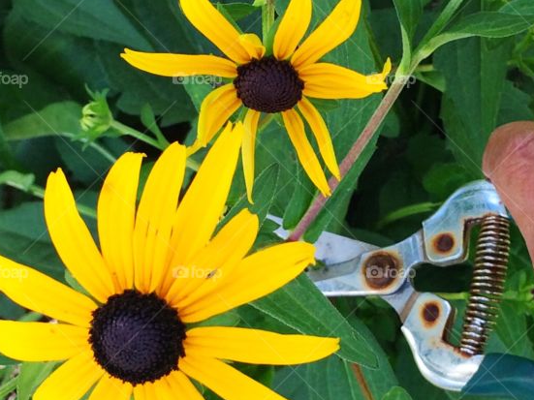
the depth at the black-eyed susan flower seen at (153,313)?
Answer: 34.3 centimeters
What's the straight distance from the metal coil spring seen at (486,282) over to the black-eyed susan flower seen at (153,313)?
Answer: 9.4 centimeters
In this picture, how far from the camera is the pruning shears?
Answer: 40.6 centimeters
